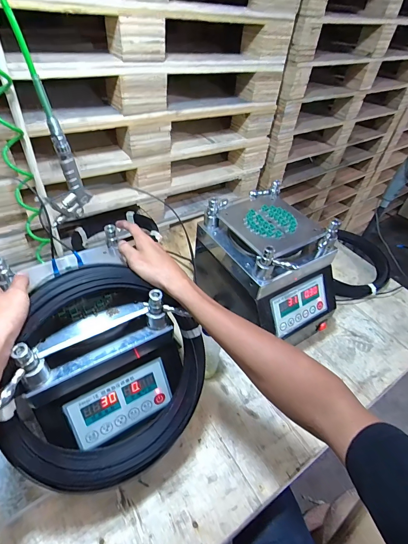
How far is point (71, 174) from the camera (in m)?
0.502
